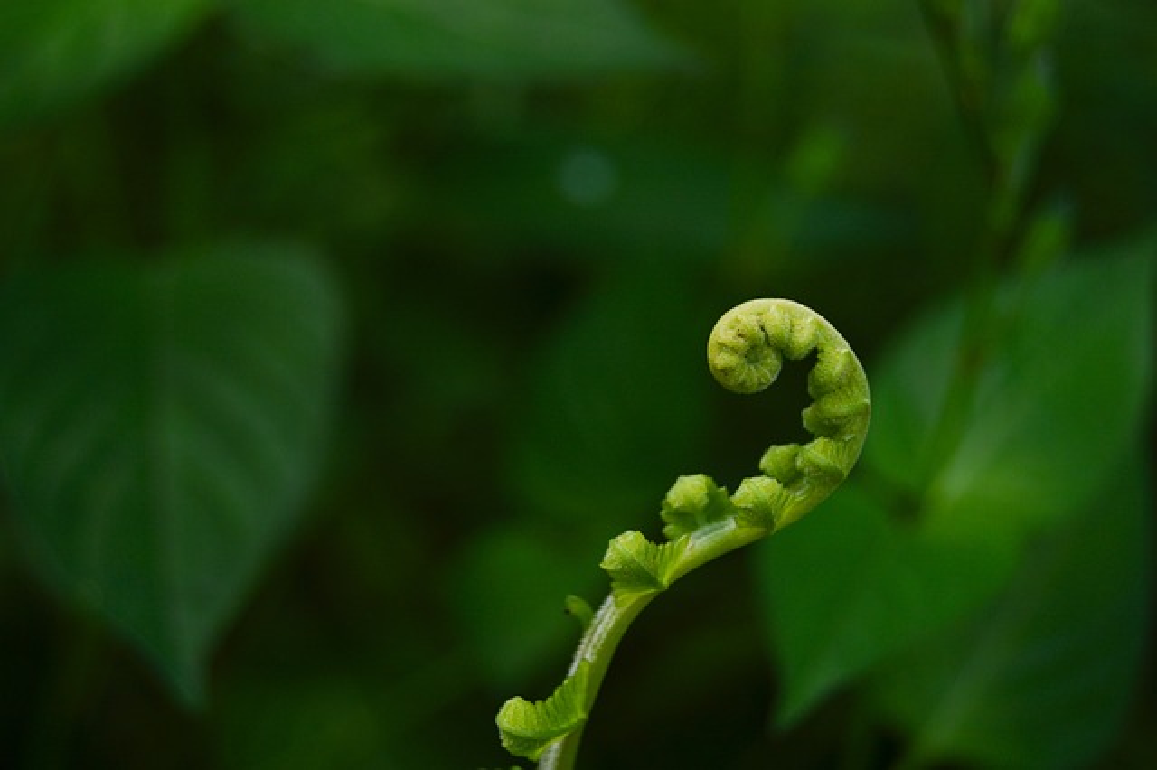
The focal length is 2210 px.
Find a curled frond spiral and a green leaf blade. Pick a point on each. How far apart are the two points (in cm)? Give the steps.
Curled frond spiral: pixel (827, 414), depth ≈ 19.4 cm
Green leaf blade: pixel (969, 490), depth ≈ 29.9 cm
Gap in the image plane ≈ 3.3 cm
Depth gap = 29.9 - 19.4 = 10.5 cm
Distance = √(gap in the image plane² + depth gap²) = √(3.3² + 10.5²) = 11.0 cm
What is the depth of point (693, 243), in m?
0.381
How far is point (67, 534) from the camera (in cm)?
27.9
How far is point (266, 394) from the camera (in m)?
0.309
